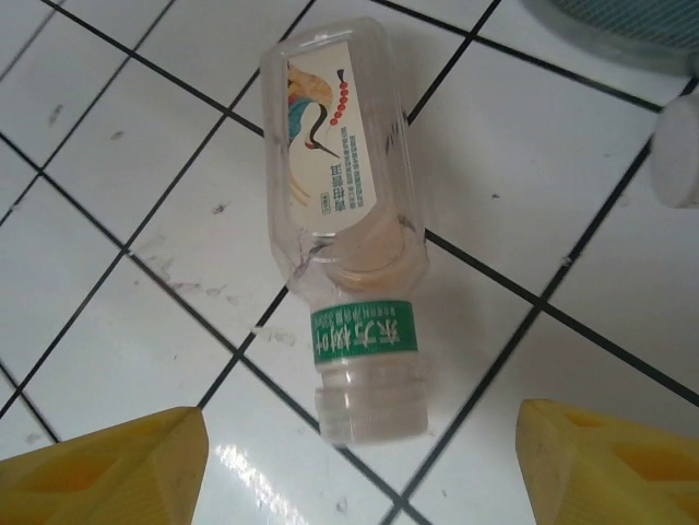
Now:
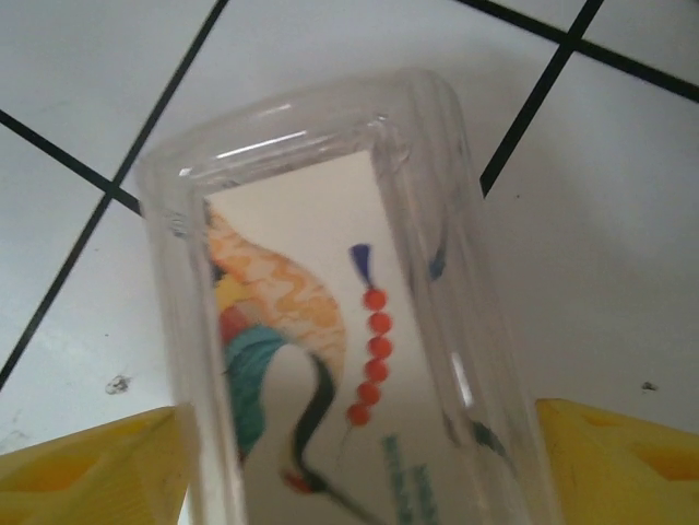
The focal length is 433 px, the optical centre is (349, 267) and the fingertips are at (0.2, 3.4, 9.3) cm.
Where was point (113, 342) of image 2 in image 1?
[216, 189]
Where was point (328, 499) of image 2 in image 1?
[321, 149]
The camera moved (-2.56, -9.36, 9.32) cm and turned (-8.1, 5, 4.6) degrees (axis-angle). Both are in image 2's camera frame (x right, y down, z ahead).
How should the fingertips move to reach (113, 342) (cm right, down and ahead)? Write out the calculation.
In image 1: (216, 189)
Lens distortion: small
Corrected for the turn = (216, 189) rotated by (8.1, -5, -4.6) degrees = (159, 133)
Shift in y = 133 - 342 = -209 px
Pixels from centre = 133 - 267 = -134 px
Depth = (focal length · move down - pixels from centre · move ahead) / shift = (433 · (-9.36) - (-134) · 9.32) / (-209) = (-4052.88 - (-1248.88)) / (-209) = -2804 / (-209) = 13.4 cm
Right of the camera = (x - centre x) · depth / focal length = (113 - 349) · 13.4 / 433 = -7.3 cm
Down from the camera = (y - centre y) · depth / focal length = (342 - 267) · 13.4 / 433 = 2.3 cm
Offset = (right, down, depth) - fingertips = (-7.3, 2.3, 13.4) - (0.2, 3.4, 9.3) = (-7.5, -1.1, 4.1) cm
Between the fingers? no
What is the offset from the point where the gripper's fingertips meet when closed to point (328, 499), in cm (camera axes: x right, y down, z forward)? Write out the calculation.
In image 1: (321, 149)
Lens distortion: small
Corrected for the turn = (321, 149) rotated by (8.1, -5, -4.6) degrees = (268, 83)
Shift in y = 83 - 499 = -416 px
Pixels from centre = 83 - 267 = -184 px
Depth = (focal length · move down - pixels from centre · move ahead) / shift = (433 · (-9.36) - (-184) · 9.32) / (-416) = (-4052.88 - (-1714.88)) / (-416) = -2338 / (-416) = 5.6 cm
Right of the camera = (x - centre x) · depth / focal length = (328 - 349) · 5.6 / 433 = -0.3 cm
Down from the camera = (y - centre y) · depth / focal length = (499 - 267) · 5.6 / 433 = 3.0 cm
Offset = (right, down, depth) - fingertips = (-0.3, 3.0, 5.6) - (0.2, 3.4, 9.3) = (-0.5, -0.4, -3.7) cm
Between the fingers? no
